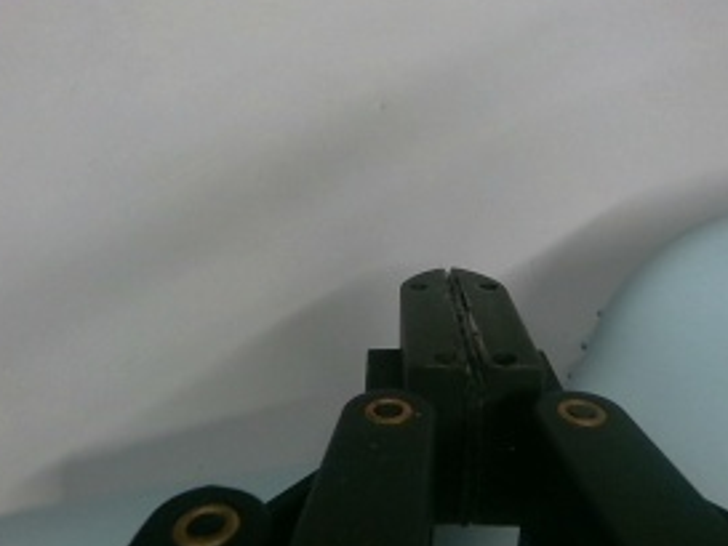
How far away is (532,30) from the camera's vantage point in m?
0.157

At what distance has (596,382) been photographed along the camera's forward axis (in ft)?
0.349

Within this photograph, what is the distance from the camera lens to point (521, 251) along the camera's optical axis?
13.6cm

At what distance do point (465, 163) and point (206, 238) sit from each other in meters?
0.066

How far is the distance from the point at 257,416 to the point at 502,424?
6.6cm

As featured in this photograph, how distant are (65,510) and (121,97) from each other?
10.2cm

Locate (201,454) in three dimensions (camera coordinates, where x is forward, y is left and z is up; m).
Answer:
(0.126, 0.035, -0.039)

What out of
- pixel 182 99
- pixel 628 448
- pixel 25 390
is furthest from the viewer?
pixel 182 99

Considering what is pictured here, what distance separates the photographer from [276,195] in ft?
0.476

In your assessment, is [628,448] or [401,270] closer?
[628,448]

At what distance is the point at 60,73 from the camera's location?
6.31 inches

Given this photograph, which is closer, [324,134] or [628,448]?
[628,448]

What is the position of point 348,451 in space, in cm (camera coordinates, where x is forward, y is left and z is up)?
(6.6, 0.2, -2.0)

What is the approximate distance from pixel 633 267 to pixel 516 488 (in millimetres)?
76

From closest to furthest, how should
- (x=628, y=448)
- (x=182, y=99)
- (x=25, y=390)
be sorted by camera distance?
(x=628, y=448)
(x=25, y=390)
(x=182, y=99)

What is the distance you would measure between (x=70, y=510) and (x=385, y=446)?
9.0 cm

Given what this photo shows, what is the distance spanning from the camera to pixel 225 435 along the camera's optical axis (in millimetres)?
127

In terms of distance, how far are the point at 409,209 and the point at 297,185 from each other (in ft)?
0.094

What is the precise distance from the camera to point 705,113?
14.5 centimetres

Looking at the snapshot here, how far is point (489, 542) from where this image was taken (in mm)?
93

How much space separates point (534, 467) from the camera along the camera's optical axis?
73 millimetres

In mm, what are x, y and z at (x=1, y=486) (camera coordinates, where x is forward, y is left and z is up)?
(126, 77, -45)

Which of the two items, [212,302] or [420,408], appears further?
[212,302]
